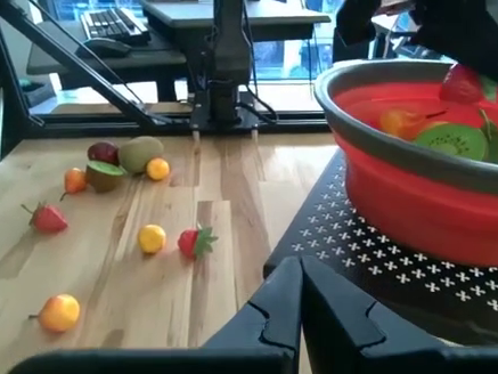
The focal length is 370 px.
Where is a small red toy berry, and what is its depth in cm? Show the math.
Position in the image: (468, 87)
Edge pixels: (443, 81), (496, 89)
Size in the image = √((496 − 443)² + (89 − 81)²) = 54 px
Physical size ≈ 3.7 cm
Distance from the camera = focal length × physical size ÷ size in the image = 370 × 3.7 ÷ 54 = 25.4 cm
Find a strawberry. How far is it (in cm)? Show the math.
Position in the image: (48, 221)
Edge pixels: (29, 220), (63, 216)
Size in the image = √((63 − 29)² + (220 − 216)²) = 34 px
Physical size ≈ 3.9 cm
Distance from the camera = focal length × physical size ÷ size in the image = 370 × 3.9 ÷ 34 = 42.4 cm
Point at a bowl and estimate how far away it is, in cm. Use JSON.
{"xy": [483, 214], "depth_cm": 17.0}
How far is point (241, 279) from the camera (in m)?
0.39
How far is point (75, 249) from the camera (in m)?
0.42
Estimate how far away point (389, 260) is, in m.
0.22
